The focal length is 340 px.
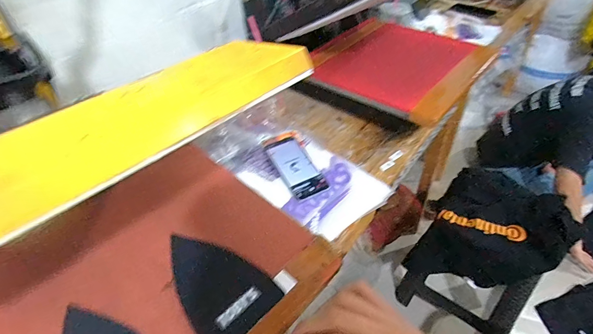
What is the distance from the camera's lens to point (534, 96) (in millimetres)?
1377

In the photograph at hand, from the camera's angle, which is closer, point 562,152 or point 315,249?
point 315,249

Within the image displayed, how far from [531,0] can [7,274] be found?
93.58 inches

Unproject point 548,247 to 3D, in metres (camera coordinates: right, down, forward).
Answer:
(0.635, 0.202, 0.867)

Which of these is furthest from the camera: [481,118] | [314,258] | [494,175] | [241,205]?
[481,118]

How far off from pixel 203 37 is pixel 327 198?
52.7cm

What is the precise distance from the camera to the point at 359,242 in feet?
4.251

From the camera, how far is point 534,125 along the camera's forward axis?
4.970 feet

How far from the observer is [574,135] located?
4.607 feet

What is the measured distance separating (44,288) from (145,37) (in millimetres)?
559

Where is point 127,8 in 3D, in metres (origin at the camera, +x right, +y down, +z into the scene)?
(-0.351, -0.328, 0.714)

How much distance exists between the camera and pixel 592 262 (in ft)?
4.135

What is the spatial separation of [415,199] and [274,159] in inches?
30.66

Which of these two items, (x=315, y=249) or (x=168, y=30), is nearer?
(x=315, y=249)

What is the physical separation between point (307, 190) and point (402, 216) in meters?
0.763

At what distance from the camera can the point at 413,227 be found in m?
1.366

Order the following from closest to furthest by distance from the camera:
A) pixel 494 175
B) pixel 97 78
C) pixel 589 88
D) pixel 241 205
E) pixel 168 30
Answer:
pixel 241 205 → pixel 97 78 → pixel 168 30 → pixel 494 175 → pixel 589 88

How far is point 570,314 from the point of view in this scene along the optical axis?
1.183 m

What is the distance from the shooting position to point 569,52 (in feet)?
5.928

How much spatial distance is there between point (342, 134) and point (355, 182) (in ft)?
0.544

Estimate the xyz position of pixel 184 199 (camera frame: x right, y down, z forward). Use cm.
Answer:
(-16.0, 4.7, 49.3)

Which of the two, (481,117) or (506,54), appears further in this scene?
(481,117)

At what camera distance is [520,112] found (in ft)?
4.889
